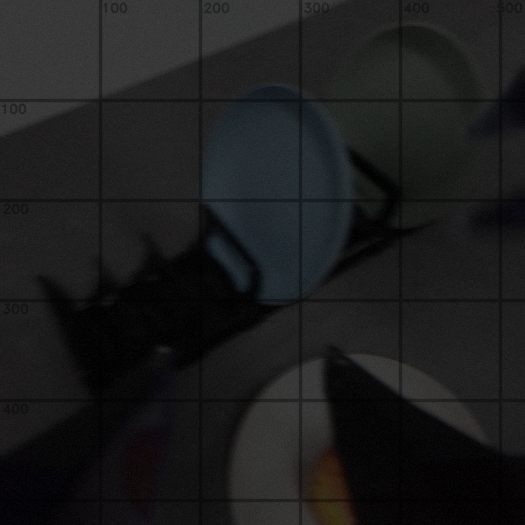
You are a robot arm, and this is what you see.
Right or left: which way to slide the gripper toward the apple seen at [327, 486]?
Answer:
Right
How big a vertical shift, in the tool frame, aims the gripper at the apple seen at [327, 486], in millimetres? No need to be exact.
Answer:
191 millimetres down
